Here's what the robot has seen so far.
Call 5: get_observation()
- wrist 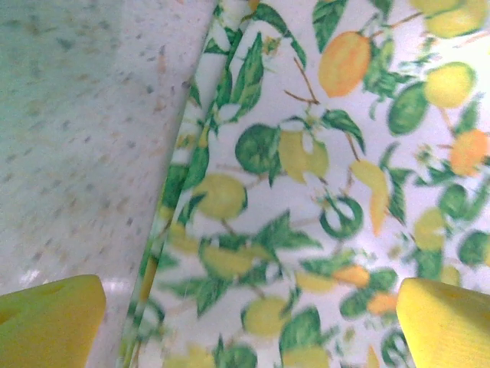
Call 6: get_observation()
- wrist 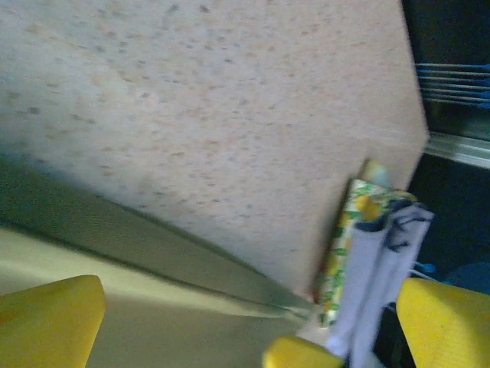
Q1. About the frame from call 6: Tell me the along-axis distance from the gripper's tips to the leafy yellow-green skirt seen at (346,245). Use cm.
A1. Approx. 21.2 centimetres

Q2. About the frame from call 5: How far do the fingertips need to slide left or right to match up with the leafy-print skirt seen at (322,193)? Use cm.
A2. Right by 3.3 centimetres

